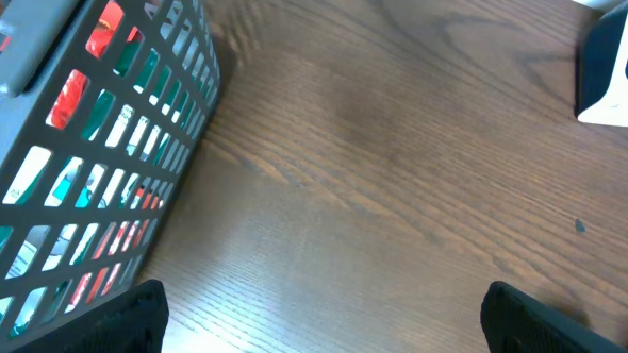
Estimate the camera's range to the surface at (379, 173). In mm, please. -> 392 mm
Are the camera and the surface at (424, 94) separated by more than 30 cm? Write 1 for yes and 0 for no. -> 1
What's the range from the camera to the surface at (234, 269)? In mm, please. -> 373 mm
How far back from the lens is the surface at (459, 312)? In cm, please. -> 37.1 cm
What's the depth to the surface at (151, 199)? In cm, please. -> 31.2 cm
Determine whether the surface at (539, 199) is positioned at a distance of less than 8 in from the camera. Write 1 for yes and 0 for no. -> 0
